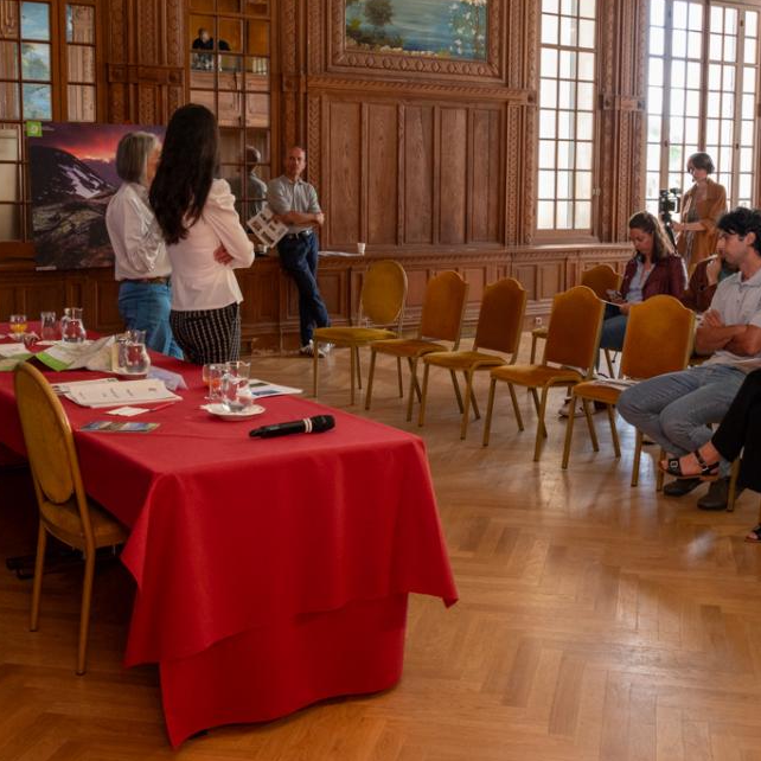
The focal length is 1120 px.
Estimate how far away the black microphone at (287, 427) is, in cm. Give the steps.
Edge pixels: (249, 434), (335, 421)
Physical span across the line of sight ≈ 27.4 cm
Apparent span = √((335 - 249)² + (434 - 421)²) = 87 px
Depth = focal length × physical span / apparent span = 1120 × 27.4 / 87 = 352.7 cm
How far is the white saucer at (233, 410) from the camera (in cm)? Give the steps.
Edge pixels: (201, 408), (264, 409)
Physical span across the line of sight ≈ 21.0 cm
Apparent span = √((264 - 201)² + (409 - 408)²) = 63 px
Depth = focal length × physical span / apparent span = 1120 × 21.0 / 63 = 373.3 cm
